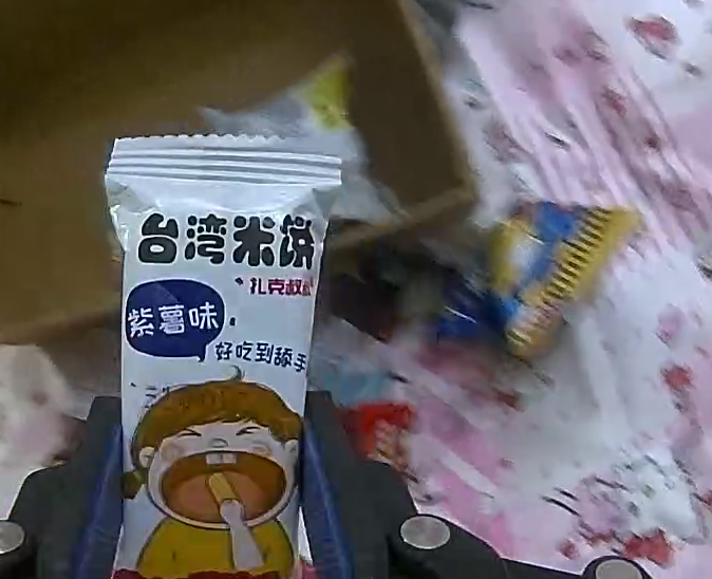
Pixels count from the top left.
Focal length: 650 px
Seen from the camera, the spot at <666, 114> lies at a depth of 31.1 cm.
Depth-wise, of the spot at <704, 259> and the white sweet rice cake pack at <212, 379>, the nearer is the white sweet rice cake pack at <212, 379>.
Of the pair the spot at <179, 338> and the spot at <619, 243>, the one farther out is the spot at <619, 243>.
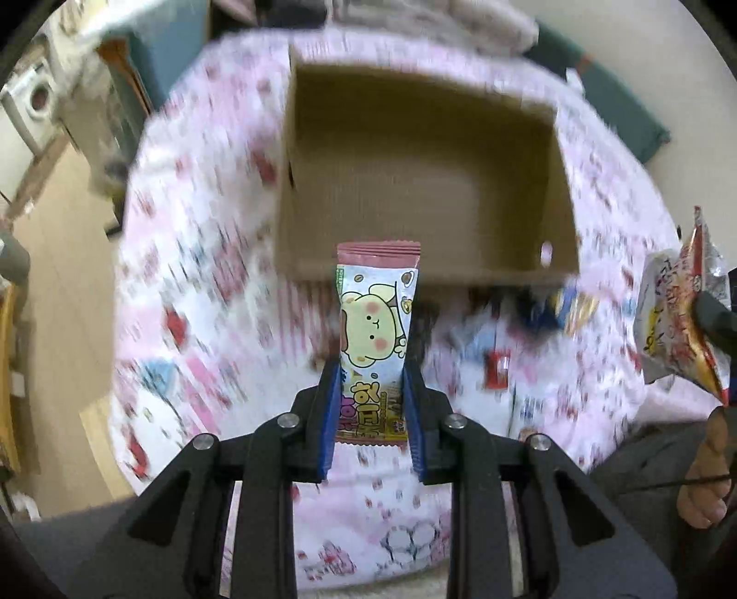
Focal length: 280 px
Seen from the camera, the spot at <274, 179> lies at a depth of 30.7 cm.
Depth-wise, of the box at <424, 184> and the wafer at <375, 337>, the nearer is the wafer.
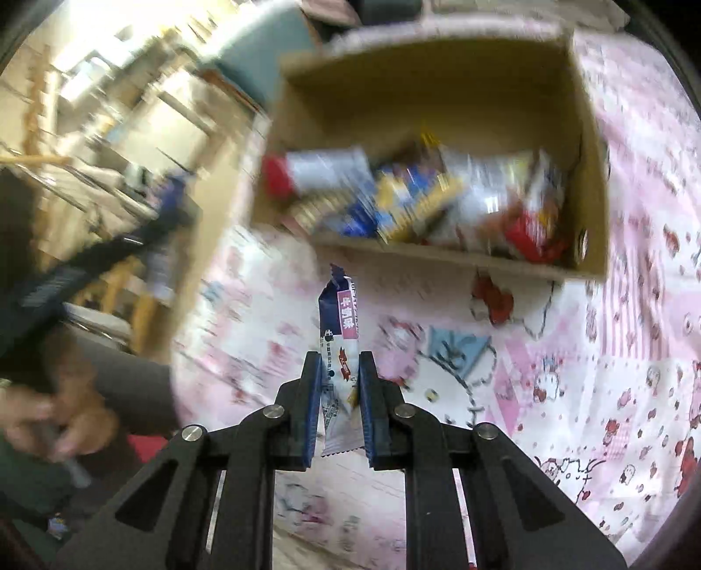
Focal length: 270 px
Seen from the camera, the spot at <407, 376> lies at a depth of 21.8 cm.
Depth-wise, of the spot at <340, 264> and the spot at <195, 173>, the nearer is the spot at <340, 264>.
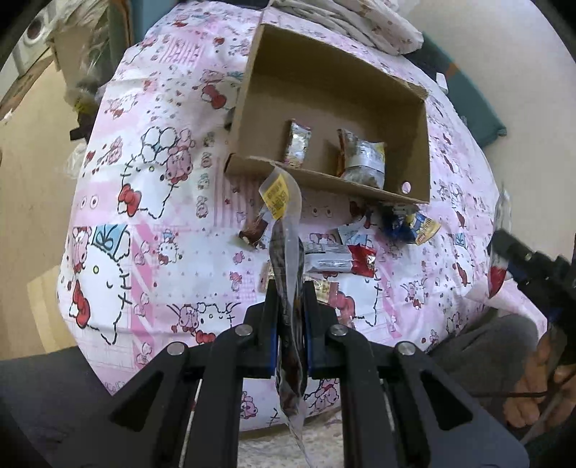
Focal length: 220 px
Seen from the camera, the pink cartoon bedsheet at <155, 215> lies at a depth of 22.1 cm.
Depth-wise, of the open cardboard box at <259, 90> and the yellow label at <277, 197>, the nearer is the yellow label.
